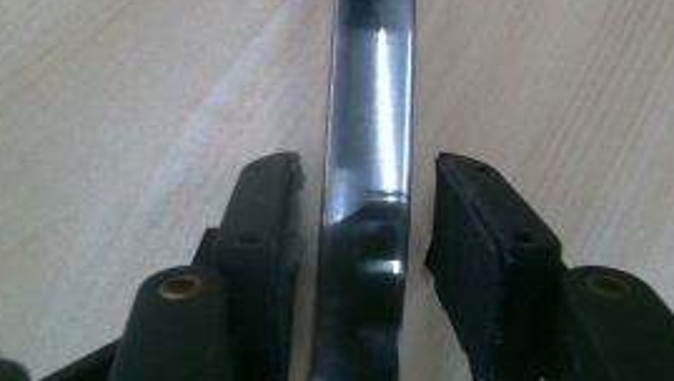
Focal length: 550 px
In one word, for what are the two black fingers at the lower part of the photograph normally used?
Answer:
Gripping
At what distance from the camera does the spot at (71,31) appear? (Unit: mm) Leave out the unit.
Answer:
116
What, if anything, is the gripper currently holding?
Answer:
Nothing; there are gaps inside both jaws
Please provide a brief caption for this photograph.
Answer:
Shiny metal strip on a wood-grain surface
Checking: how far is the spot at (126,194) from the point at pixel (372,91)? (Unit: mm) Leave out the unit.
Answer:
56
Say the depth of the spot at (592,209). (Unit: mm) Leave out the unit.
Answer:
123
